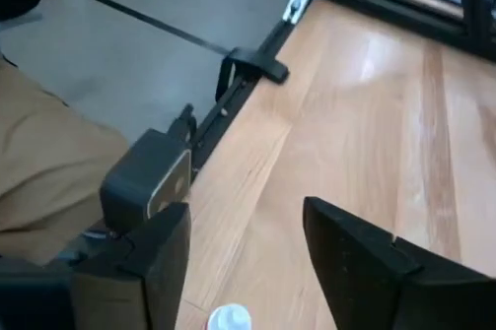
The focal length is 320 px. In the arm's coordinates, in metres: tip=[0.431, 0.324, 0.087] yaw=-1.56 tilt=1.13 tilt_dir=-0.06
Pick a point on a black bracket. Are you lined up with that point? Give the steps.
Black bracket: pixel (147, 181)
Going straight down, the gripper lands at: (213, 296)
Offset right in the picture ≈ -0.039 m
Offset up in the picture ≈ 0.028 m
Picture right, in the arm's axes = (cos(yaw), sin(yaw)) = (cos(-1.56), sin(-1.56)) = (0.011, -1.000)
Picture up, in the arm's axes = (-sin(yaw), cos(yaw)) = (1.000, 0.011)
Move = offset right · picture right + offset up · picture up = -0.039 · (0.011, -1.000) + 0.028 · (1.000, 0.011) = (0.028, 0.039) m
Goal = tip + move = (0.431, 0.324) + (0.028, 0.039) = (0.459, 0.363) m
Distance to move = √(0.028² + 0.039²) = 0.048 m
Lined up (within 0.02 m)? 0.048 ≥ 0.02, so no
